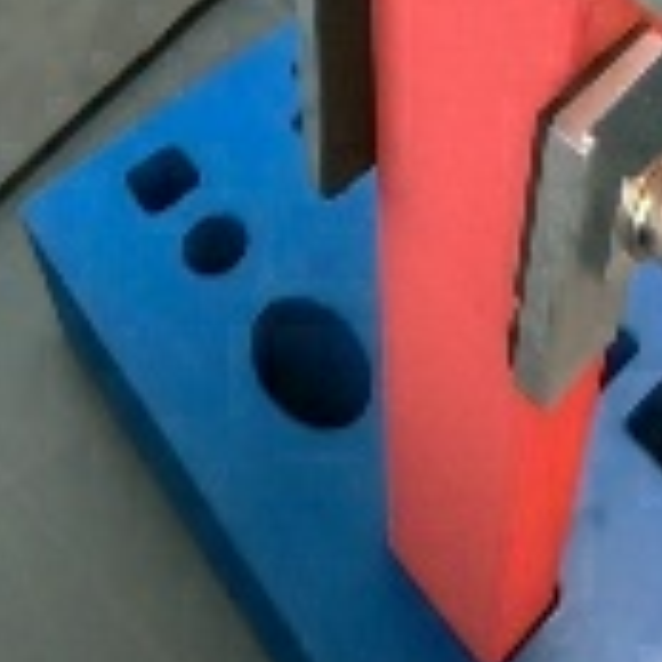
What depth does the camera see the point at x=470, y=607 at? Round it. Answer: 0.21 metres.
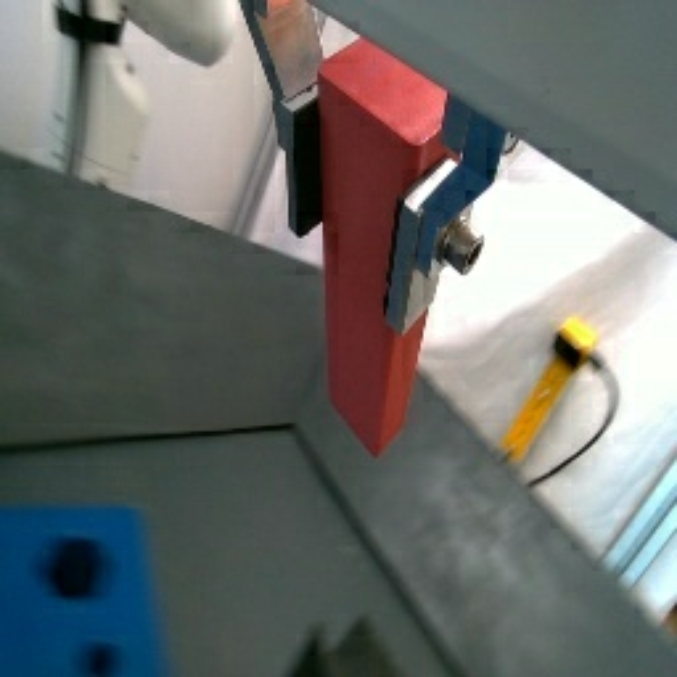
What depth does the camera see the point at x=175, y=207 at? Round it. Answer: 1.00 metres.
